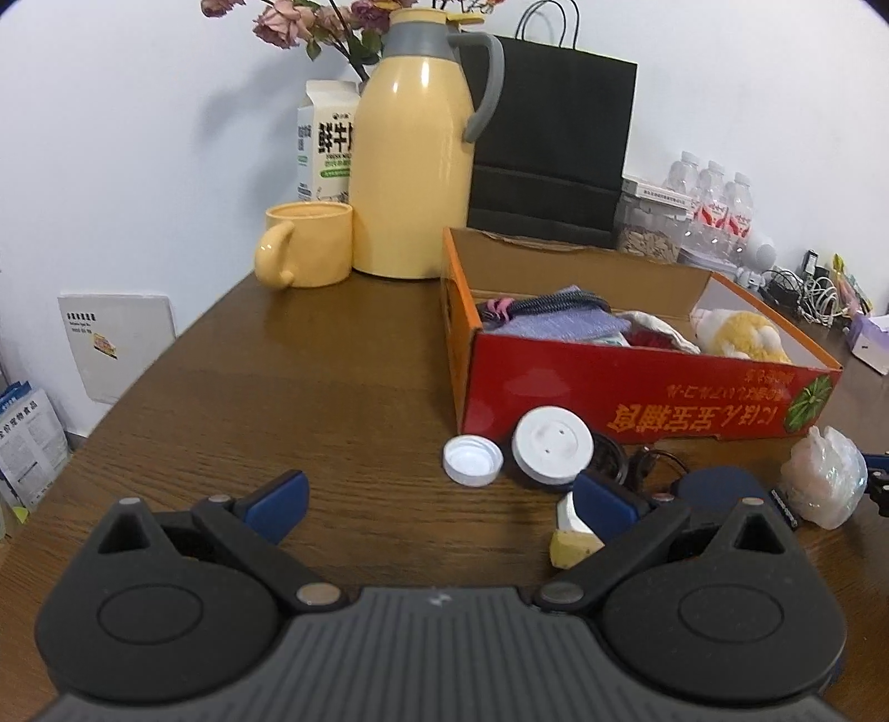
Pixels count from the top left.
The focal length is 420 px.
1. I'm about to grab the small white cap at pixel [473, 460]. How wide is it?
3.1cm
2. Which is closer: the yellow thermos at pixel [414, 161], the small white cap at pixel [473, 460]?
the small white cap
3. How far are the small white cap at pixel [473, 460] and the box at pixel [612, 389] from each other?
8.5cm
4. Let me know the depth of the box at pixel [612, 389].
21.3cm
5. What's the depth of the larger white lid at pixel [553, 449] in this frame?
19.8cm
